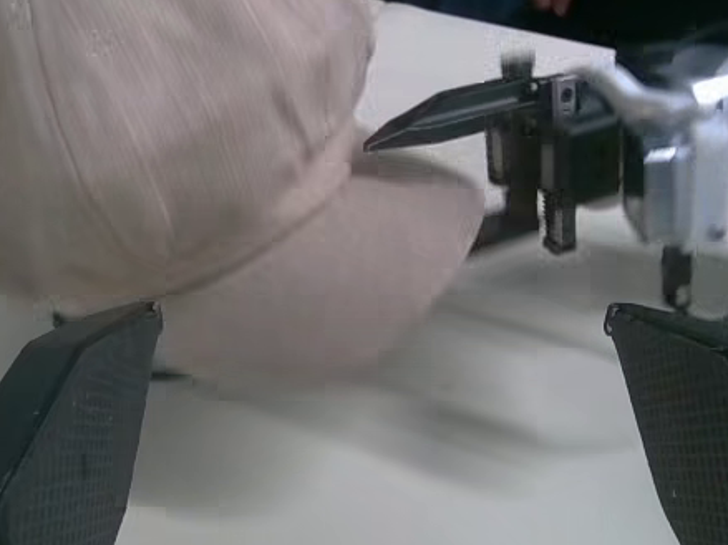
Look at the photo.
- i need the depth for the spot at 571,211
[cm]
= 26.4
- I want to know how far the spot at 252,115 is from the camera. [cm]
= 17.9
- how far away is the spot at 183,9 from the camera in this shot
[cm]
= 17.0
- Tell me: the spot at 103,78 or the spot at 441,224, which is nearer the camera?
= spot at 103,78
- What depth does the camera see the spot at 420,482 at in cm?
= 27.4
